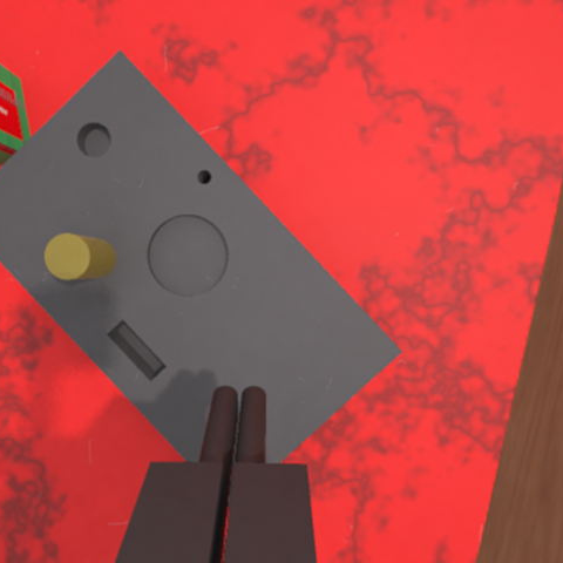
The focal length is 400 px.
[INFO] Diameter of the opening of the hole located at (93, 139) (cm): 2
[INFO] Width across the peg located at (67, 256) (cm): 2
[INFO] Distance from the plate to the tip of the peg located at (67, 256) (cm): 3
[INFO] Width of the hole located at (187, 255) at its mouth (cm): 4
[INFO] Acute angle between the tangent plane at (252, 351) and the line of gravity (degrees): 90
